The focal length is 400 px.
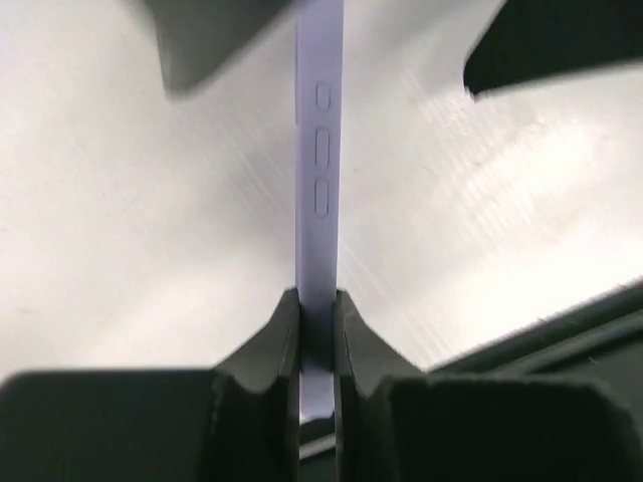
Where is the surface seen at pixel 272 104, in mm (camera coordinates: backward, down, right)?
(-195, -71, -25)

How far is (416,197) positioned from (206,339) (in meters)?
0.17

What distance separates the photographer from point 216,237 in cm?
23.1

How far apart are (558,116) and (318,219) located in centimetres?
13.8

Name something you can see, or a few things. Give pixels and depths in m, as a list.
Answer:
- lavender phone case (319, 151): 0.111 m

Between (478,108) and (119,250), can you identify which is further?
(119,250)

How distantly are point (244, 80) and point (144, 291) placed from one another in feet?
0.49

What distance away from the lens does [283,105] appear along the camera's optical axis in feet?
0.64

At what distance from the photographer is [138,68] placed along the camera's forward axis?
0.645 ft

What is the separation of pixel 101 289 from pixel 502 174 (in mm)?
253

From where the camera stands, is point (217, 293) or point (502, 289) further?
point (217, 293)

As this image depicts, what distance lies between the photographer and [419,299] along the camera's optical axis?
23.0 centimetres

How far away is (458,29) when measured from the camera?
0.17 m

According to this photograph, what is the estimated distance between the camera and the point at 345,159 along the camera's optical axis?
202 mm

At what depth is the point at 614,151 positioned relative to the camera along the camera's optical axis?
7.23 inches

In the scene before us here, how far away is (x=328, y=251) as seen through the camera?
0.12m

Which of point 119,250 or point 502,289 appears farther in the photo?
point 119,250

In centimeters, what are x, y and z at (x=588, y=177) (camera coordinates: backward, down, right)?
(-19.0, -3.4, 12.9)
